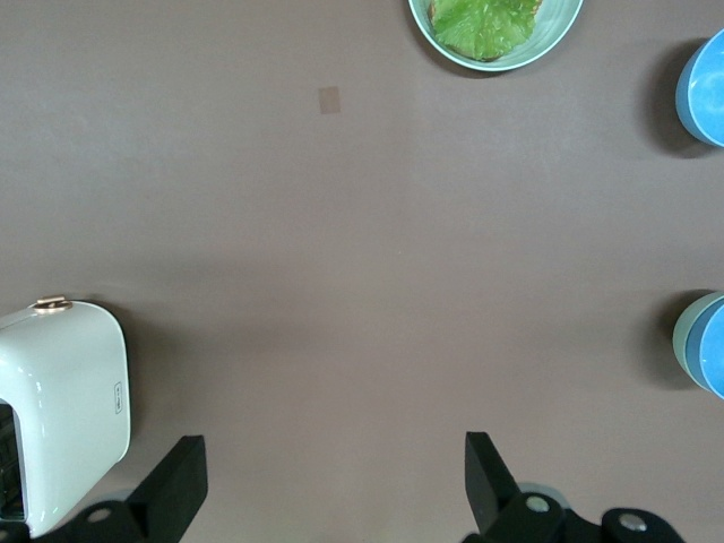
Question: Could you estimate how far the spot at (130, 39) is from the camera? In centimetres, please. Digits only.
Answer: 50.7

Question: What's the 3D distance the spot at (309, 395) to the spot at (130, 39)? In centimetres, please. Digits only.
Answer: 49.0

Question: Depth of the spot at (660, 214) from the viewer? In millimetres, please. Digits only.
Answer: 545

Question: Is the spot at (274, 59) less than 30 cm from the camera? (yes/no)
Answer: no

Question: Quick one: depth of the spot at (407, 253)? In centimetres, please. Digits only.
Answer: 55.6

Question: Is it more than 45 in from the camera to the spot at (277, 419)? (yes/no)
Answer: no

